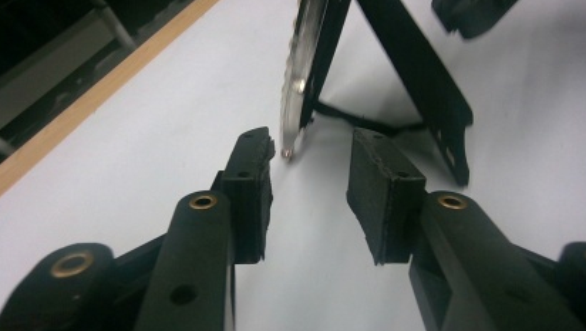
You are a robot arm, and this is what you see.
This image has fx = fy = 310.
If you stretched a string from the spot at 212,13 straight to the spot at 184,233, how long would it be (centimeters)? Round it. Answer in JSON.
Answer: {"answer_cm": 45}
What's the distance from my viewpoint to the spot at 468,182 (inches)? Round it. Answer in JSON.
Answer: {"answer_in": 7}
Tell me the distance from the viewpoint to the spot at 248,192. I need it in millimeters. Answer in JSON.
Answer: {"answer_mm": 80}
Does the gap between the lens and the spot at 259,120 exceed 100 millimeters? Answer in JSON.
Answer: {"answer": true}
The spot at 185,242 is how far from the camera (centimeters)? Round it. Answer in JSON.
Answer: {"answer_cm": 6}
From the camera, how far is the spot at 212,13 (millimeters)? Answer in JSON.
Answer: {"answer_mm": 441}
